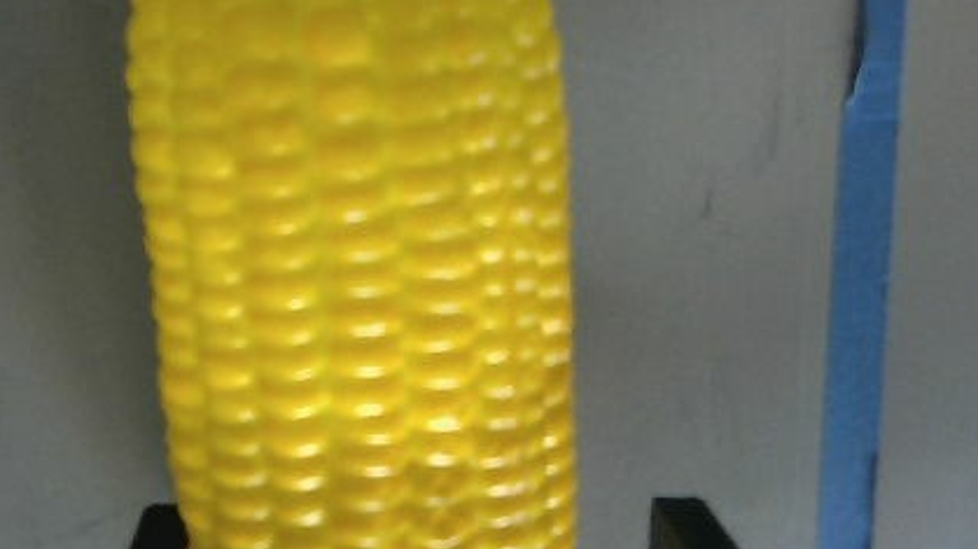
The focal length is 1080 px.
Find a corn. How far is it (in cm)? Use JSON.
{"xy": [346, 85], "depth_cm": 10.9}
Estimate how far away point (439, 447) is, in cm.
11.6
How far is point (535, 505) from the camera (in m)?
0.121
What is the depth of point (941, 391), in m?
0.174
